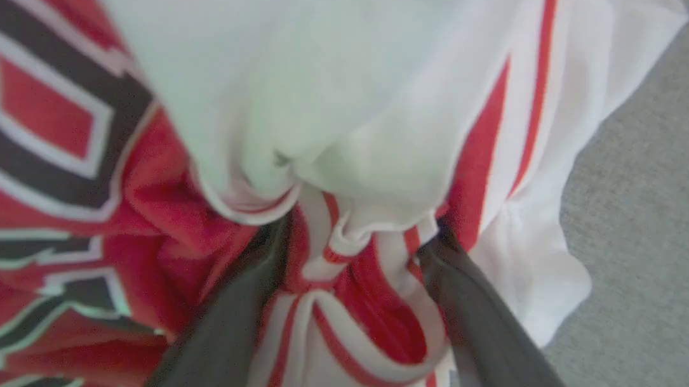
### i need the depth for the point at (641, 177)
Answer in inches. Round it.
Approximately 4in.

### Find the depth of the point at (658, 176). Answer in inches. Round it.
Approximately 4in.

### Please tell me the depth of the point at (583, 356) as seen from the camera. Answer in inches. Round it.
Approximately 4in.

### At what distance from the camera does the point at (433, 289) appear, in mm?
Approximately 84mm.

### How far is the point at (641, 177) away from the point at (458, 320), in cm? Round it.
Approximately 7cm.

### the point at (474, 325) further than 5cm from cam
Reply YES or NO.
YES.

